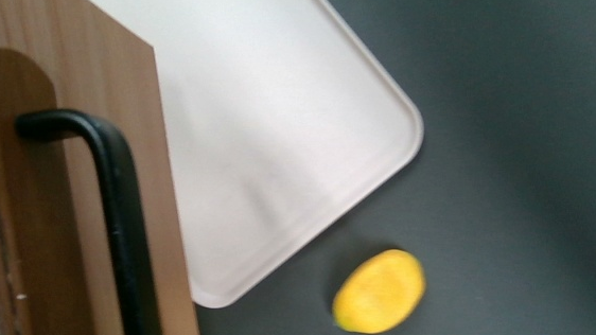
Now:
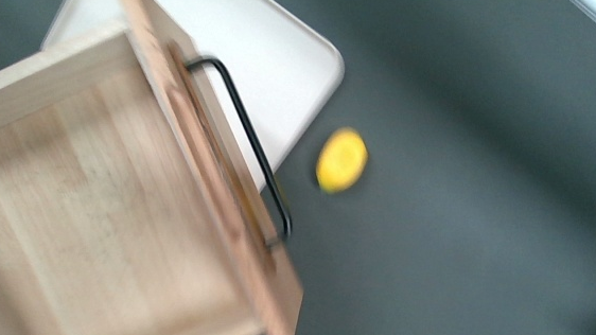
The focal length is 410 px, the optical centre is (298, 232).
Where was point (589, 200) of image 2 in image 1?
out of view
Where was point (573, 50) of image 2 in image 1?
out of view
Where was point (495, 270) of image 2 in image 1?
out of view
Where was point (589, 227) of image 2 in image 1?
out of view
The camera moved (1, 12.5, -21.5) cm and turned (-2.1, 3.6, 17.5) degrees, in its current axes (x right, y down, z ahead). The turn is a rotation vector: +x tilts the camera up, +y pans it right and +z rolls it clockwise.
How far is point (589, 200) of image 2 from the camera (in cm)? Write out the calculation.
Same point in image 1: out of view, so can't triangulate
Estimated depth ≈ 56.6 cm
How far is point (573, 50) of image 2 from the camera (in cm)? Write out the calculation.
Same point in image 1: out of view, so can't triangulate
Estimated depth ≈ 53.5 cm
